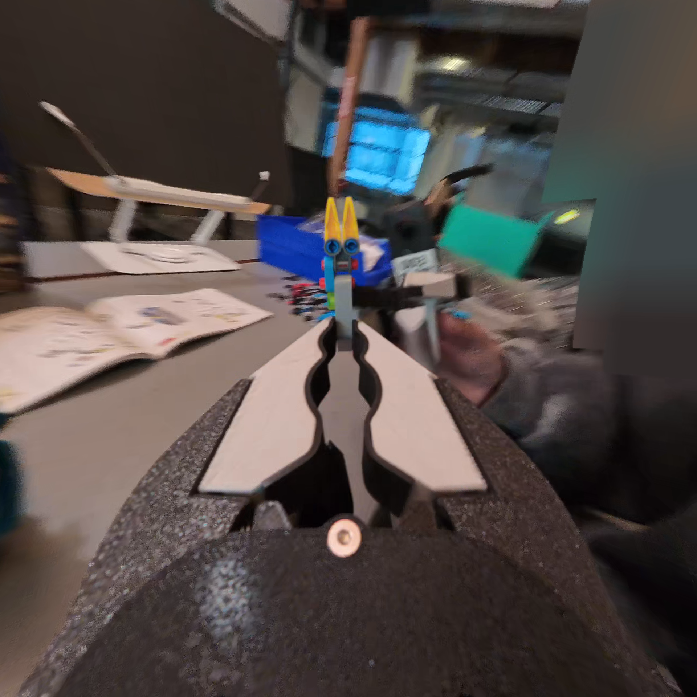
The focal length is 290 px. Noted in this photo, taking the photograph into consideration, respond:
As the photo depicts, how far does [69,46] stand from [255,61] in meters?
0.298

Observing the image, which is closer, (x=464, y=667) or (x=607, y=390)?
(x=464, y=667)

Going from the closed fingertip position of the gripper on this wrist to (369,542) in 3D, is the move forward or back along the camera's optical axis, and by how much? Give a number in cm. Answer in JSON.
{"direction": "back", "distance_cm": 10.2}

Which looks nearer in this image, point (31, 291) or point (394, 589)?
point (394, 589)

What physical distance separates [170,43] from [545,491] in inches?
26.91

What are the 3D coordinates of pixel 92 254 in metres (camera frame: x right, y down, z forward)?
(-0.441, -0.161, 0.502)

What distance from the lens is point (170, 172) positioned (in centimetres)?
44.9

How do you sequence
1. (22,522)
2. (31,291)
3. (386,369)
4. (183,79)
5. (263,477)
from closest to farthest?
(263,477) < (386,369) < (22,522) < (31,291) < (183,79)

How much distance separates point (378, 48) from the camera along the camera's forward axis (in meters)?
4.608

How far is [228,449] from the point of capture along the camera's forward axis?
0.234ft

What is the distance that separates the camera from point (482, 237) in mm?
1367

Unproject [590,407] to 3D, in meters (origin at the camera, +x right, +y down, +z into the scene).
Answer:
(0.238, 0.058, 0.288)

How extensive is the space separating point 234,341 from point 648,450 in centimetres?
44.4

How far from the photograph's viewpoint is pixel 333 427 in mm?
283

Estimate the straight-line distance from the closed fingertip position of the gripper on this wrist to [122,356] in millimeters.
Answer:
243

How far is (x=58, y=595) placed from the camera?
5.59 inches

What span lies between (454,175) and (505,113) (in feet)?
15.555

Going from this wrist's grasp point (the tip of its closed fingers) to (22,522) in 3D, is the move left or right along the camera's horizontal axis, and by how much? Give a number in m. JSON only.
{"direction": "left", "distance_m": 0.182}

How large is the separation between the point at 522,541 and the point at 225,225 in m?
2.807

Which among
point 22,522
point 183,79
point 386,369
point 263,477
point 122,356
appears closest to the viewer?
point 263,477

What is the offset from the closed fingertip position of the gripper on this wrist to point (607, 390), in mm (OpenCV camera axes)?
(257, 56, 138)

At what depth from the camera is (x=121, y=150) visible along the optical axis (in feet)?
1.318

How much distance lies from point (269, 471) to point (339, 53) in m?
6.857

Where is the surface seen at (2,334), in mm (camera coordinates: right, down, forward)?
(-315, -13, 266)

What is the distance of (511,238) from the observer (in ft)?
4.297

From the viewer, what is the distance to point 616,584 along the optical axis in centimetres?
21.9

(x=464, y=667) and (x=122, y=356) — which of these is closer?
(x=464, y=667)
